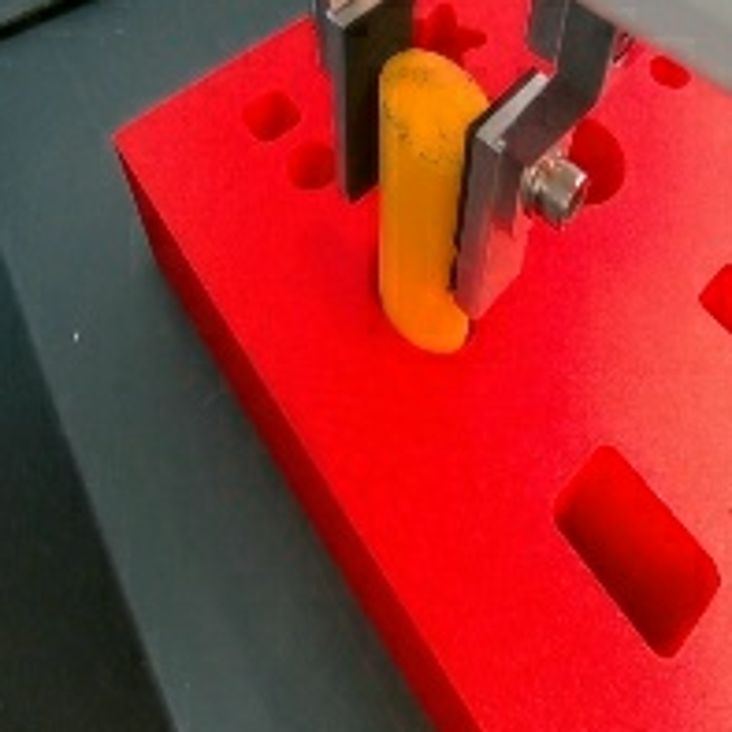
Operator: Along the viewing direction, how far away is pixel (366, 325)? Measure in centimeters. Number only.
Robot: 16.8
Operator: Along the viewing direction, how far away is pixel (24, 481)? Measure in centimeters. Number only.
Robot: 17.6
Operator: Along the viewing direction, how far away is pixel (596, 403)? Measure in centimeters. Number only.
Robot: 15.6
